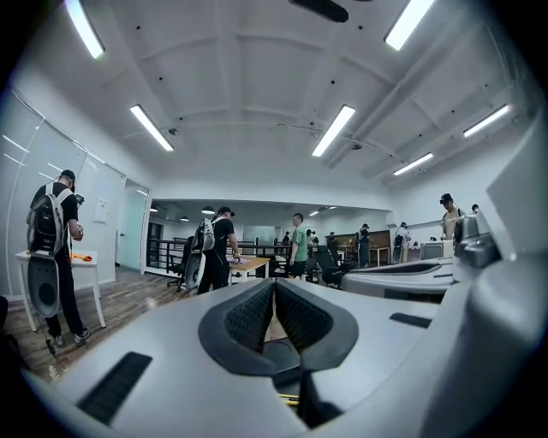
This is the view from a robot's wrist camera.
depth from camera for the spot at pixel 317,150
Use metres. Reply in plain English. 2.39 m.
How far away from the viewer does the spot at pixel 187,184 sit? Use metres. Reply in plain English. Approximately 3.43 m.
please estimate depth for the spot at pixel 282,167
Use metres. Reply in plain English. Close to 3.94 m.
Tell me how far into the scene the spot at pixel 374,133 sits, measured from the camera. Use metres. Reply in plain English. Looks like 2.55 m.
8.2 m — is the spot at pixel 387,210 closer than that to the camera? Yes
